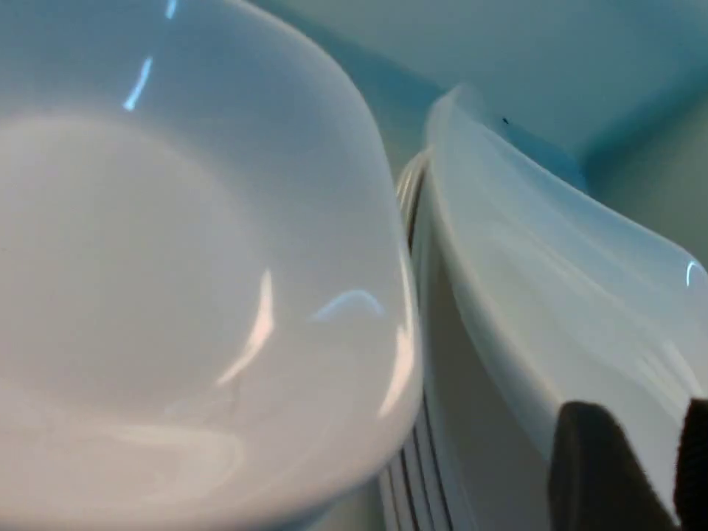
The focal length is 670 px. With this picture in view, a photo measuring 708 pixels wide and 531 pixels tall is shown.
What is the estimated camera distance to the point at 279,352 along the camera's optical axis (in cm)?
15.6

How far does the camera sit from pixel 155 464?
0.12m

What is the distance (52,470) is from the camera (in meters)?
0.11

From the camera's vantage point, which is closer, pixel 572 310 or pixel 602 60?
pixel 572 310

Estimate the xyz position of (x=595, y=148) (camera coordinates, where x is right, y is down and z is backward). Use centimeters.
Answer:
(17.3, -8.4, -47.2)

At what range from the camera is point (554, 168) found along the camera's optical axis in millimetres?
461

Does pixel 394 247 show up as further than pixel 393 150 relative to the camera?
No

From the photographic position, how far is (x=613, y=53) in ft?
1.29

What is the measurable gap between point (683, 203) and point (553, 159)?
91mm

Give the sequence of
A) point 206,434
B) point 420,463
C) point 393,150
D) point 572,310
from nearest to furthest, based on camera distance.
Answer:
1. point 206,434
2. point 420,463
3. point 572,310
4. point 393,150

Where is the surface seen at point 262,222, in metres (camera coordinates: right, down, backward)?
(-0.024, -0.011, -0.175)

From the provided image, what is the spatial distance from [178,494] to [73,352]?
0.04m

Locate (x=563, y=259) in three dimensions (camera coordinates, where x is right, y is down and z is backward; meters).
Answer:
(0.102, -0.003, -0.321)

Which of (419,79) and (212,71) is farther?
(419,79)

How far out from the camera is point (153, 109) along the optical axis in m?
0.17

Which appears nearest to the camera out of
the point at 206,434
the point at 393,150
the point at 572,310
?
the point at 206,434

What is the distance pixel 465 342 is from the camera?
0.832 feet

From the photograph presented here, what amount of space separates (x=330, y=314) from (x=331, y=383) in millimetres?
19

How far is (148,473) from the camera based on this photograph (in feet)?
0.40

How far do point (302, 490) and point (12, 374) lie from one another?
5.7 cm

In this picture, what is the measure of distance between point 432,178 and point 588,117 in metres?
0.22

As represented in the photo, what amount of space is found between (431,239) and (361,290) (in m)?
0.11

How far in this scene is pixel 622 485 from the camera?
0.275ft
